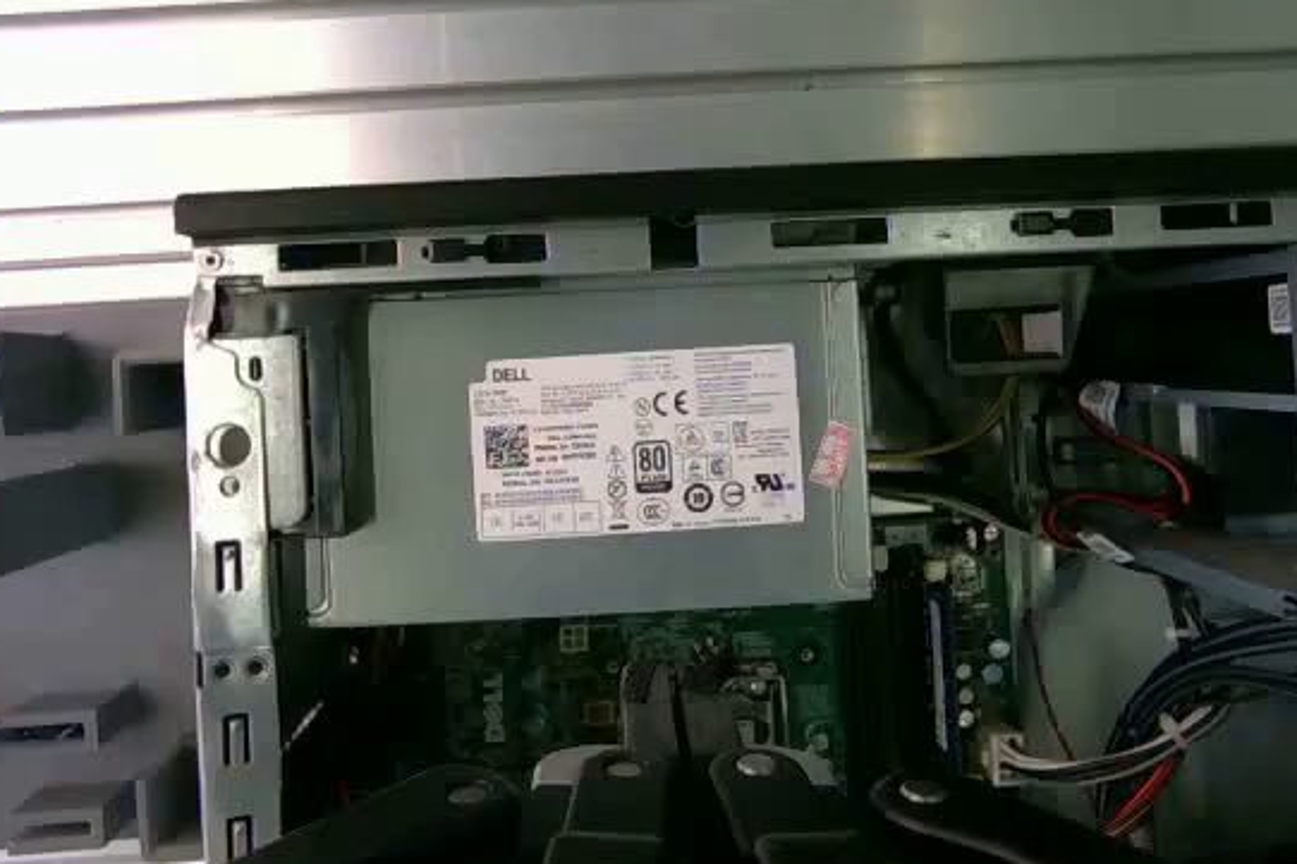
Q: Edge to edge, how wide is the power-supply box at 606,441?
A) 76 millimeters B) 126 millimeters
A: A
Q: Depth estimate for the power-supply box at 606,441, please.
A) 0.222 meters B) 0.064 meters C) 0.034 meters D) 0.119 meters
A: A
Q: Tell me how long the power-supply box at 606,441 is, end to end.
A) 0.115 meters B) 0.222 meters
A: A
